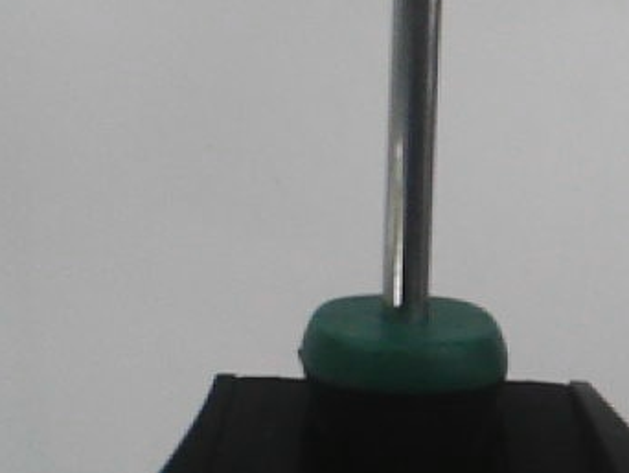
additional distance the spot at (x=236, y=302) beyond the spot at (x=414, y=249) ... 18.4 cm
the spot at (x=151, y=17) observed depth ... 29.9 cm
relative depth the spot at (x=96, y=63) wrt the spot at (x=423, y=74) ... 19.1 cm
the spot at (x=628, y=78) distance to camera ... 29.2 cm
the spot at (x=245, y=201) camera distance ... 29.0 cm
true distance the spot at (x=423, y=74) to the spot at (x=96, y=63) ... 21.1 cm
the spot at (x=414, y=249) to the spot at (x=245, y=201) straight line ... 19.2 cm
